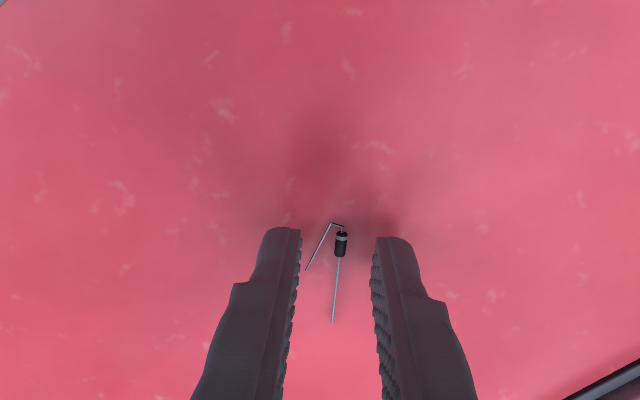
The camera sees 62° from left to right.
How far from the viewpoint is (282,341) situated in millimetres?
108

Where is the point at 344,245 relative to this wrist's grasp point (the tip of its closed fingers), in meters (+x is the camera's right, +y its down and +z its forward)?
(0.003, -0.003, 0.008)

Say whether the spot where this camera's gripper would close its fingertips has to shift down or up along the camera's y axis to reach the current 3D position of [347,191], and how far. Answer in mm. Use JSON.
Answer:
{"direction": "up", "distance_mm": 20}

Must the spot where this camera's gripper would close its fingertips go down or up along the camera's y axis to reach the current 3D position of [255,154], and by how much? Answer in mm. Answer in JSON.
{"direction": "up", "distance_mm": 32}

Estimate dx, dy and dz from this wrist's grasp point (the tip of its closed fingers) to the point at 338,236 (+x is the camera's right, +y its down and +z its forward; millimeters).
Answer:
(1, -6, 7)

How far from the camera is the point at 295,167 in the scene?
170 millimetres

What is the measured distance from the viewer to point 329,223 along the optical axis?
0.575ft

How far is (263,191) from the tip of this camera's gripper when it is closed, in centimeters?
3.2

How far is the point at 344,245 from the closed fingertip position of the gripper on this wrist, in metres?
0.009

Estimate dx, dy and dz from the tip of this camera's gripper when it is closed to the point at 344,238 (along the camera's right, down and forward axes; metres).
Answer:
(0.003, -0.005, 0.007)

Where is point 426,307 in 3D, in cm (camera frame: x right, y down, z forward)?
(2.5, 2.5, 12.4)

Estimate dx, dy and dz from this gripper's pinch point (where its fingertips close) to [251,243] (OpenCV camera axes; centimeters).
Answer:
(-2.8, -0.3, 1.2)

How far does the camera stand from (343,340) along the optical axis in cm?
19.2

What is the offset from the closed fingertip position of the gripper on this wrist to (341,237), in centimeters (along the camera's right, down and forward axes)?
(0.2, -0.6, 0.7)

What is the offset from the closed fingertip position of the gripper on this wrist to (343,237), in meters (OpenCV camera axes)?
(0.003, -0.006, 0.007)

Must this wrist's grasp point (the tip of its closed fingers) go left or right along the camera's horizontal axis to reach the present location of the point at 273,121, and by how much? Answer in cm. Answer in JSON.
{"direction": "left", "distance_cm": 1.9}

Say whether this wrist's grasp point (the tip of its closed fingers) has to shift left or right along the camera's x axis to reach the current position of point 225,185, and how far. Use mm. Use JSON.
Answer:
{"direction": "left", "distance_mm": 36}
